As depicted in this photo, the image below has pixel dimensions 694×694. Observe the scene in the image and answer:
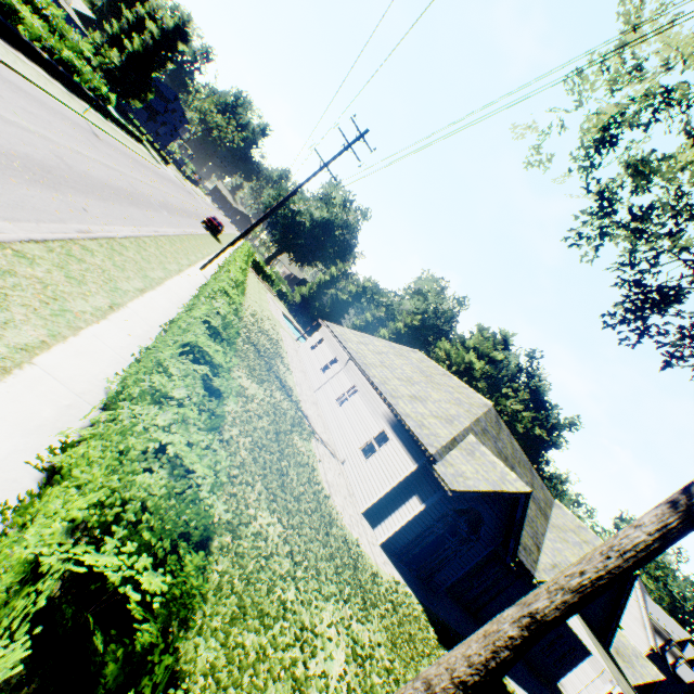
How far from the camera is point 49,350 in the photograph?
528 cm

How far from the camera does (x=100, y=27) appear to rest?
73438 millimetres

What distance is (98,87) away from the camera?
2788 centimetres

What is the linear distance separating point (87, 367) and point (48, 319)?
1.02 m

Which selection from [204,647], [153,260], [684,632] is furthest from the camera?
[684,632]

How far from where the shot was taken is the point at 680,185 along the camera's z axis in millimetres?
8117

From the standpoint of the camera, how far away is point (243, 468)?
790cm

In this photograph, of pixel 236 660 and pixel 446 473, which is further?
pixel 446 473

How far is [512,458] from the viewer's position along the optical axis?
1952 centimetres

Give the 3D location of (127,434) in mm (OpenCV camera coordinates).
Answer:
(-1785, 709, 2820)

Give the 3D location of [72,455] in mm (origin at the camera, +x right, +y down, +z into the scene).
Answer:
(-2242, 889, 2830)

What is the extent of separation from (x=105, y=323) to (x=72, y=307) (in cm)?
69

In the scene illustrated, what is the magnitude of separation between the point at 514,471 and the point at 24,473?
20.7 m

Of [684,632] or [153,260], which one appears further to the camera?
[684,632]

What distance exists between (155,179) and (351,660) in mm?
36073

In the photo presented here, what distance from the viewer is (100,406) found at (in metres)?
5.37

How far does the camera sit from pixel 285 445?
11.2 m

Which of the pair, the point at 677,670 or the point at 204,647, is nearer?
the point at 204,647

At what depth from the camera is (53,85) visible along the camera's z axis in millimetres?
20672

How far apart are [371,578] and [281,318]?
1227 inches

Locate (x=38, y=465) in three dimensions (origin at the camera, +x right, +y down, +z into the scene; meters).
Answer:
(-3.47, 1.34, 3.90)

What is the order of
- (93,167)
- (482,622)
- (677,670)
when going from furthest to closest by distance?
(677,670), (482,622), (93,167)

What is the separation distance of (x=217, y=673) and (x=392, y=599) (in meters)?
7.03
